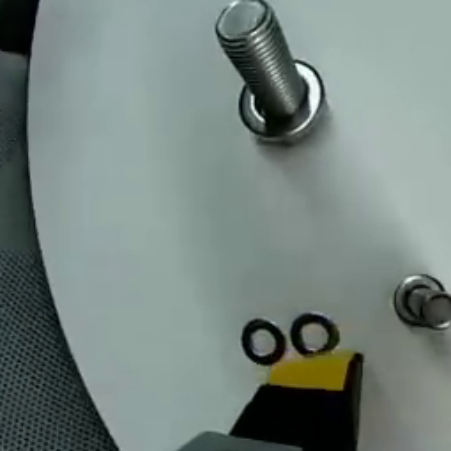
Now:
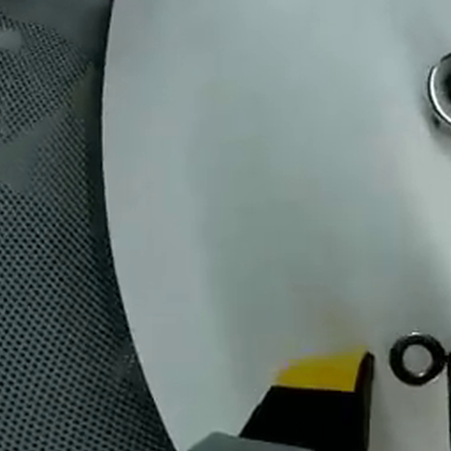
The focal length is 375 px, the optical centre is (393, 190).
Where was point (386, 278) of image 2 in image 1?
[232, 274]
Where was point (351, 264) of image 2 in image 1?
[205, 266]
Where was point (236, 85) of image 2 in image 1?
[116, 129]
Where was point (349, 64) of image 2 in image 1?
[195, 93]
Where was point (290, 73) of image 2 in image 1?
[153, 110]
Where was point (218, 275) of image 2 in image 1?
[118, 288]
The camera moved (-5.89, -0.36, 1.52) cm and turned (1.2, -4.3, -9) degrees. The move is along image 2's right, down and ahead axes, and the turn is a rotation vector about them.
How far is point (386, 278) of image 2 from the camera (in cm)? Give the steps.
In image 1: (232, 274)
Lens distortion: too large to triangulate
Depth ≈ 13.3 cm
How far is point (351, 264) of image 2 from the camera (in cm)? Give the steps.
In image 1: (205, 266)
Lens distortion: too large to triangulate
Depth ≈ 13.4 cm
